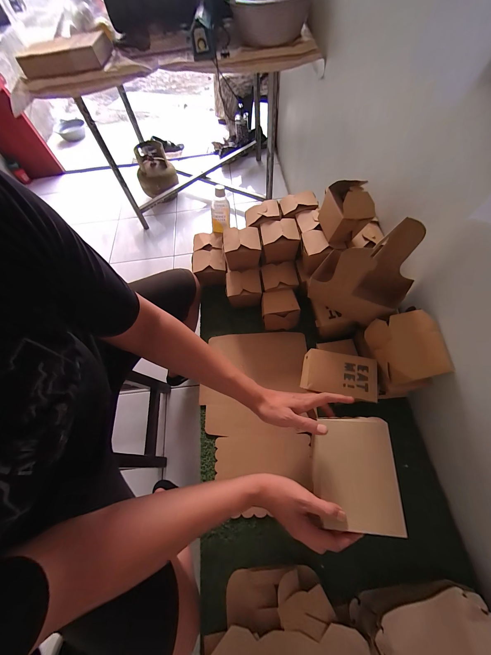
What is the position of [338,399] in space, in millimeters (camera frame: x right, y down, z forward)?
(179, 138, 452)

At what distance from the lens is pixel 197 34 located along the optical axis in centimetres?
79.2

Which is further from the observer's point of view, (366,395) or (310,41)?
(310,41)

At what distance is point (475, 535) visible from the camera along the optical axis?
0.43m

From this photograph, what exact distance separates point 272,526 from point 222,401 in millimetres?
274

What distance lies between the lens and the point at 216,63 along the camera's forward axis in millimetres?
866

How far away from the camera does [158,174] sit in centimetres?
153.9

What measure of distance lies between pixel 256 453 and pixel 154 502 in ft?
0.82

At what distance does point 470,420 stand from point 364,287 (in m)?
0.35

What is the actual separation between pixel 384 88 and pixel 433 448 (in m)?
1.29

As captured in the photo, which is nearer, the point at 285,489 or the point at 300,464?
the point at 285,489

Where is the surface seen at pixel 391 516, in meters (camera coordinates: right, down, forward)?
(0.227, 0.294, 0.366)

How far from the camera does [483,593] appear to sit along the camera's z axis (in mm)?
390

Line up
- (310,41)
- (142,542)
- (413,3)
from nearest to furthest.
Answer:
(142,542) < (413,3) < (310,41)

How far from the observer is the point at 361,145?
123.3cm

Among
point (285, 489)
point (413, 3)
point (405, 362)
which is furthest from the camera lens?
point (413, 3)

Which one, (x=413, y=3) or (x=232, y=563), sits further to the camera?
(x=413, y=3)

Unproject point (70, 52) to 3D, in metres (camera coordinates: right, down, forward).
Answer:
(-0.658, -1.036, 0.886)

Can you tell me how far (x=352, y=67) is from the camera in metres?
0.85

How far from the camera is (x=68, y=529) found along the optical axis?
12.22 inches

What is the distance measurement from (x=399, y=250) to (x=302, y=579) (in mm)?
637

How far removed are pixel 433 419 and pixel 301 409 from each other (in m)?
0.30

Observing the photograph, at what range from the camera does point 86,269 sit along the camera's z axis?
0.29 m
